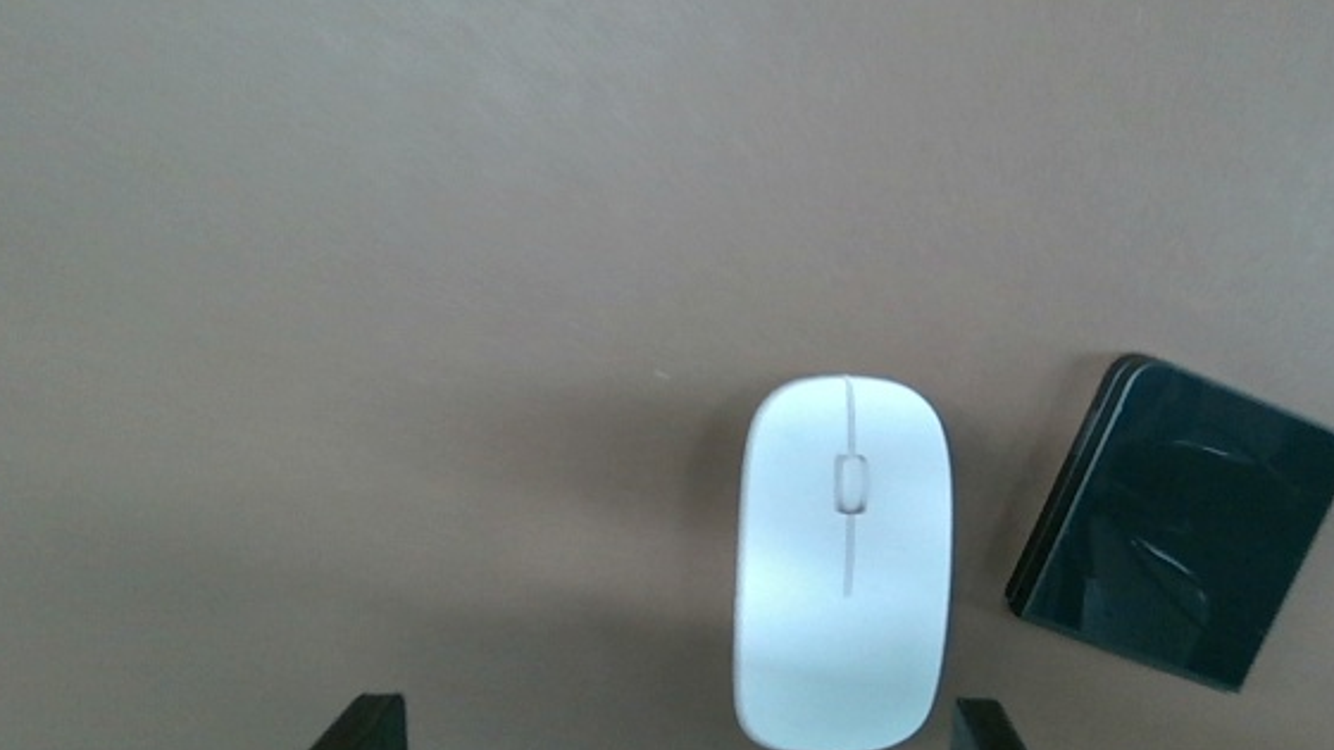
If the image were wrongly displayed as its mirror image, which way would one look from the phone to find the mouse, left or right?
Right
Making a two-panel strip of the mouse and the phone arranged as they are in the photo, which panel goes on the right, the phone or the mouse?
The phone
